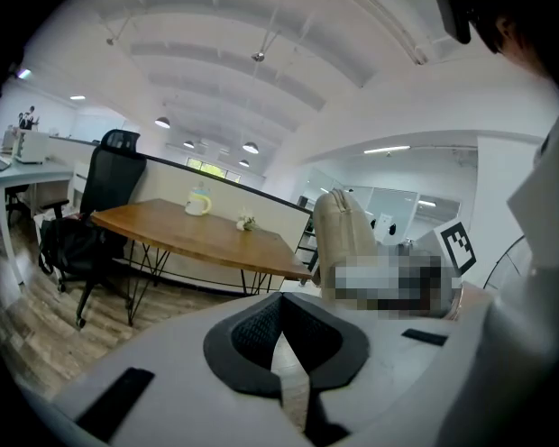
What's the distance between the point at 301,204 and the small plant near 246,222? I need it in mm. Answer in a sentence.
Between the point at 301,204 and the small plant near 246,222, the distance is 2122 mm.
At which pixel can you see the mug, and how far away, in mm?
198,205, 780 mm
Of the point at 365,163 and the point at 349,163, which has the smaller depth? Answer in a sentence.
Of the point at 365,163 and the point at 349,163, the lower depth value goes to the point at 365,163.
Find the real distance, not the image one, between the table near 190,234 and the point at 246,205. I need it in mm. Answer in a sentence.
The estimated distance from the point at 246,205 to the table near 190,234 is 572 mm.
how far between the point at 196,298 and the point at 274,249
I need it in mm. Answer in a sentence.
The actual distance between the point at 196,298 and the point at 274,249 is close to 881 mm.
